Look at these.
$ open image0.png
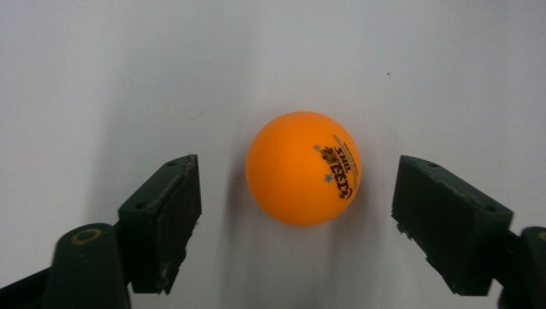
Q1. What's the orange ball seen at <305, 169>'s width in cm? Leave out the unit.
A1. 3.7

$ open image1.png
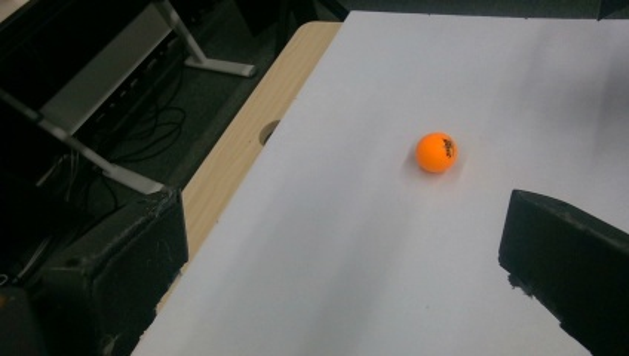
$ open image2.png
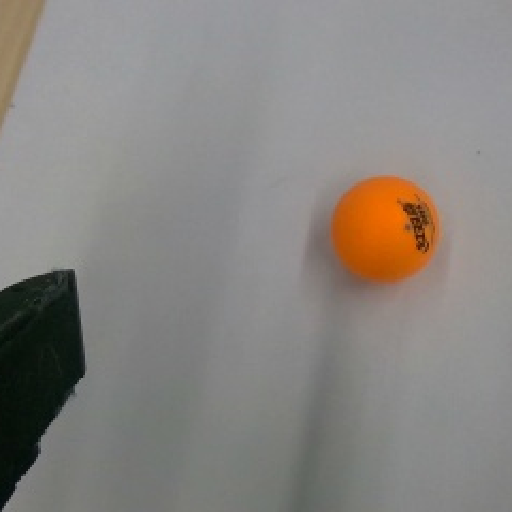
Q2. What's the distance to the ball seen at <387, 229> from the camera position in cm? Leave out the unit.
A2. 15.9

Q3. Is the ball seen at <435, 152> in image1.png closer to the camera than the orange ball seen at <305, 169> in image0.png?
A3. no

